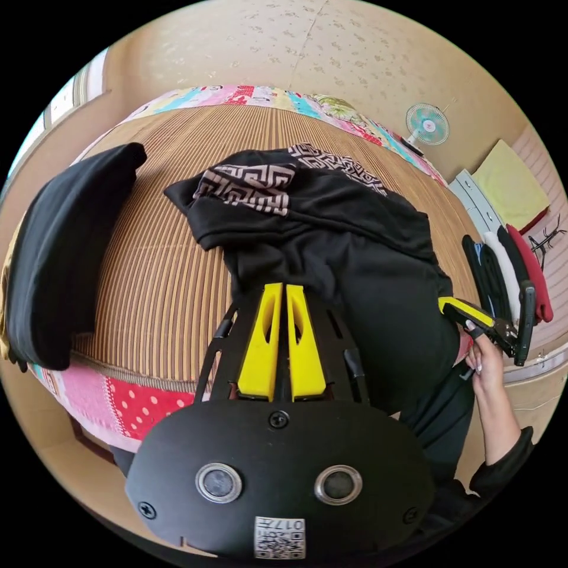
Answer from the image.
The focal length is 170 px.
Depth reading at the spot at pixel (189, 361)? 0.153 m
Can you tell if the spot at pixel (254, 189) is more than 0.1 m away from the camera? Yes
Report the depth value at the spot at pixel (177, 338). 0.158 m
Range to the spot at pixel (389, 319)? 0.212 m
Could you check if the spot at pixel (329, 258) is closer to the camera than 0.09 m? No
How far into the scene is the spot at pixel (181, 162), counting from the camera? 0.248 m
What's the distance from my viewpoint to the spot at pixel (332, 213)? 0.243 m
